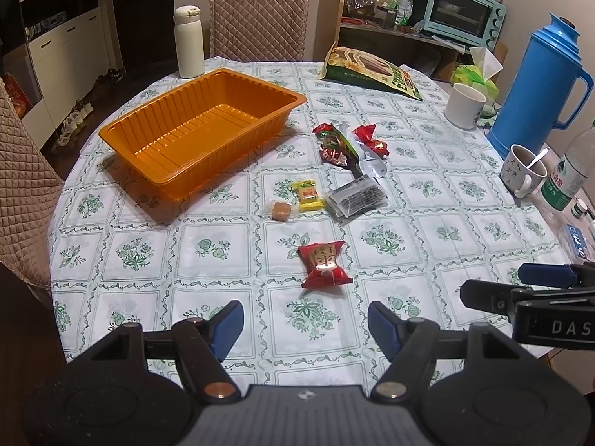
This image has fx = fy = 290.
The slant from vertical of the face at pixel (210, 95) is 14 degrees.
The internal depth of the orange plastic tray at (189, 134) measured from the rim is 64 millimeters.
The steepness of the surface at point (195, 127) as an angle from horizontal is 2 degrees.
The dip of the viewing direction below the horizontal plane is 51 degrees.
